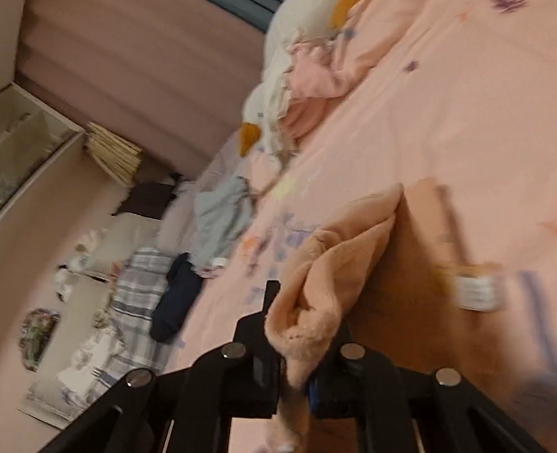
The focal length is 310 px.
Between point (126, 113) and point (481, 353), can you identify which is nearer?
point (481, 353)

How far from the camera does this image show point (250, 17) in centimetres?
118.3

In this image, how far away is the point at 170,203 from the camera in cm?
159.7

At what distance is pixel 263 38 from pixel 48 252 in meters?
1.620

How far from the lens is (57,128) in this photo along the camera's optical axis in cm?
159.9

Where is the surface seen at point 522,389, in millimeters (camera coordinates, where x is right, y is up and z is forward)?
(117, -82, 100)

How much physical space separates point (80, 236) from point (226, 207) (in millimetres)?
1228

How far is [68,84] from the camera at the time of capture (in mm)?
1509

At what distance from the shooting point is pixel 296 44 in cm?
58.1

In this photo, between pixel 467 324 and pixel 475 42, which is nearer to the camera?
pixel 467 324

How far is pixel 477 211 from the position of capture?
185 millimetres

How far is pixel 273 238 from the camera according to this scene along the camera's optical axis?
57.8 cm

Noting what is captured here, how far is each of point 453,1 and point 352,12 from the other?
269 millimetres

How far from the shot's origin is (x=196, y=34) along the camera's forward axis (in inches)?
50.49

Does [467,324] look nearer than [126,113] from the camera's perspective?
Yes

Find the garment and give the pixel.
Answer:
(332, 266)

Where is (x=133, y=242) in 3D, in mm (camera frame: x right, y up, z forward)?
(-728, -84, 1437)

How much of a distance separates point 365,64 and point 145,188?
5.026 ft
